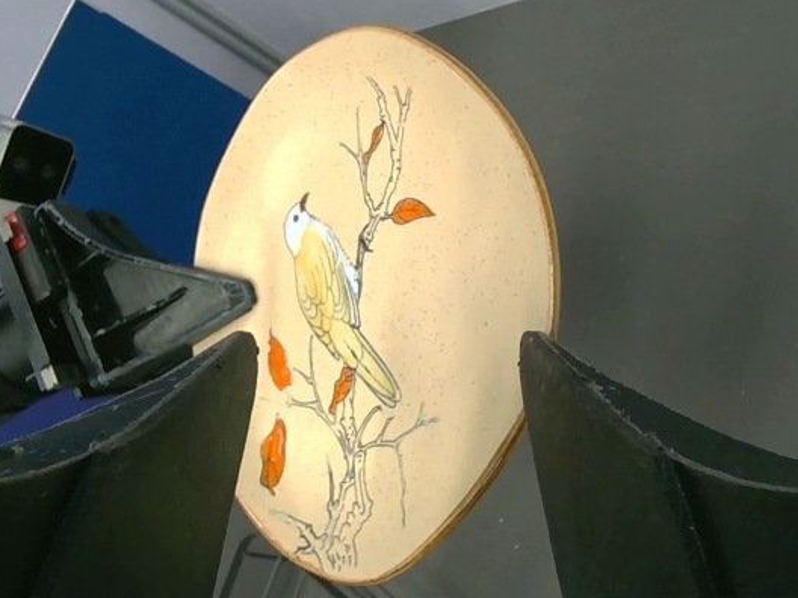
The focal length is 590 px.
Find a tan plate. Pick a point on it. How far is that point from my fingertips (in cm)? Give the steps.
Where the fingertips would meet: at (387, 345), depth ≈ 14.9 cm
Tan plate: at (377, 200), depth ≈ 22.1 cm
Forward = object depth - fingertip depth = 22.1 - 14.9 = 7.2 cm
Right of the fingertips ≈ -0.6 cm
Down from the fingertips ≈ -4.4 cm
Straight-line distance = sqrt(forward^2 + right^2 + down^2) = sqrt(7.2^2 + (-0.6)^2 + (-4.4)^2) = 8.5 cm
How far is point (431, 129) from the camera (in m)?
0.193
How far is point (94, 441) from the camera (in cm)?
7.9
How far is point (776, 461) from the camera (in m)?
0.073
